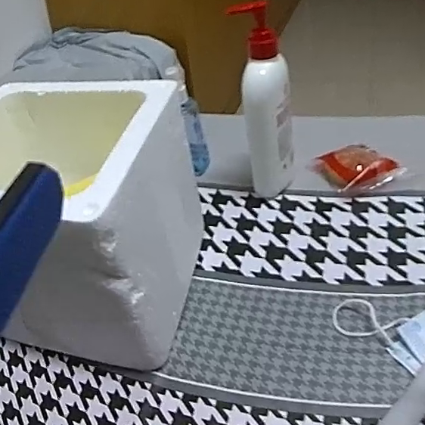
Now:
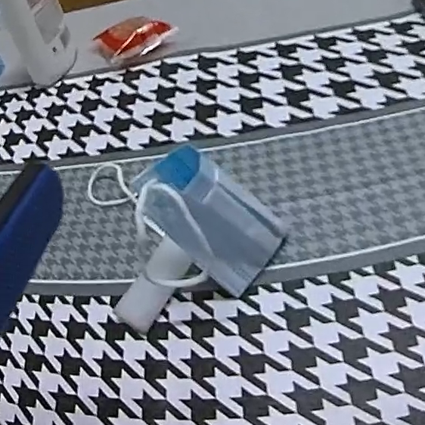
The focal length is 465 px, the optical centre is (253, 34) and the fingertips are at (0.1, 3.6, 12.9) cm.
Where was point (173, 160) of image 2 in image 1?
out of view
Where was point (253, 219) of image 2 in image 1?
out of view
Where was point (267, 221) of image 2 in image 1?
out of view
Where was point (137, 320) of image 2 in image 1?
out of view
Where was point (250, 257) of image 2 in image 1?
out of view
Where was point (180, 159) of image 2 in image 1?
out of view
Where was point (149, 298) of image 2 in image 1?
[404, 422]
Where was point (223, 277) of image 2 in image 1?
out of view
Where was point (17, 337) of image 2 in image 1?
out of view
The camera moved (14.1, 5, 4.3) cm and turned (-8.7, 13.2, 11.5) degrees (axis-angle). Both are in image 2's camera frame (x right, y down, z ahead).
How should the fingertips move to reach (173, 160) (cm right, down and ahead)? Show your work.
Match in image 1: out of view, so can't triangulate
Depth: about 20.0 cm
Right of the camera: about -3.6 cm
Down from the camera: about 5.6 cm
Offset = (right, down, depth) - fingertips = (-3.6, 5.6, 20.0) - (0.1, 3.6, 12.9) = (-3.7, 2.0, 7.1) cm
Would closing now pinch that exact spot? no
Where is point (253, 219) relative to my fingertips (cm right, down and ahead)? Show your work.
Match in image 1: out of view, so can't triangulate
Depth: about 21.5 cm
Right of the camera: about 0.0 cm
Down from the camera: about 9.1 cm
Offset = (right, down, depth) - fingertips = (0.0, 9.1, 21.5) - (0.1, 3.6, 12.9) = (-0.1, 5.5, 8.6) cm
Would closing now pinch that exact spot? no
